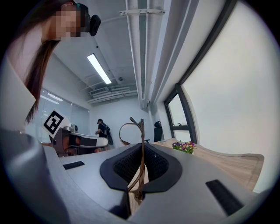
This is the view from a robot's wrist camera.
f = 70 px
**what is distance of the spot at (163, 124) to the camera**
1.93 m.

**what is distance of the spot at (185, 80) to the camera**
1.02 m.

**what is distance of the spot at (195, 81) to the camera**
0.80 m.

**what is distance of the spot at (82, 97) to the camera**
2.52 m.

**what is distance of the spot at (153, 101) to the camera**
2.53 m.

